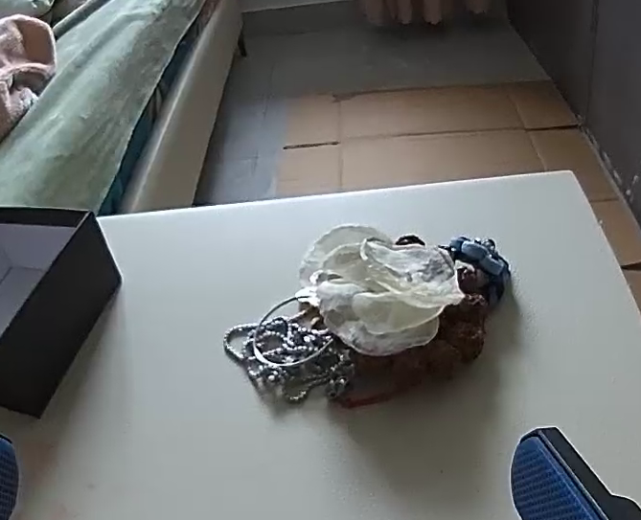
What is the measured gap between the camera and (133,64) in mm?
774

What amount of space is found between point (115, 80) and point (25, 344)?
523mm

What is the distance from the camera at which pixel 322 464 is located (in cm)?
26.3

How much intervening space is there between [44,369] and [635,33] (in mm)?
1018

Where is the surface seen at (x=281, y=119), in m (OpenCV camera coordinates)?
(-0.092, -0.341, 1.402)

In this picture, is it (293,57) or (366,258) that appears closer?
(366,258)

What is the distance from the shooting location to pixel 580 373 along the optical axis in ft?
0.901

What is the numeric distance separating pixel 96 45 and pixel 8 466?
0.770 meters

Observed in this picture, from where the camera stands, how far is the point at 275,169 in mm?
1245

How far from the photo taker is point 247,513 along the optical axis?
0.247 meters

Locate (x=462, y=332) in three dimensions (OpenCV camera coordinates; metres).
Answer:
(0.069, 0.035, 0.281)

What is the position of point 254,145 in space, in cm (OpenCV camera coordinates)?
(-14.9, -26.3, 133.0)

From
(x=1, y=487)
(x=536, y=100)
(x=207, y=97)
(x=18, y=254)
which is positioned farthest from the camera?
(x=536, y=100)

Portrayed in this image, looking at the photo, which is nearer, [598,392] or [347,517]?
[347,517]

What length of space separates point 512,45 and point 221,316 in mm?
1512

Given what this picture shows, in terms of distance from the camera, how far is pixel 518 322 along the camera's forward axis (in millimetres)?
306

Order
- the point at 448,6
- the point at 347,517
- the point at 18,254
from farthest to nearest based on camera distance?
the point at 448,6, the point at 18,254, the point at 347,517

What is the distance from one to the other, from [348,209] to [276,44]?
4.907 feet

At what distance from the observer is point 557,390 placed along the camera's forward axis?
10.65 inches

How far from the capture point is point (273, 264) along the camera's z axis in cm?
36.9

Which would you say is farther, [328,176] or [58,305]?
[328,176]

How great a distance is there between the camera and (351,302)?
0.281 m

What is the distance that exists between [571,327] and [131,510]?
0.794ft
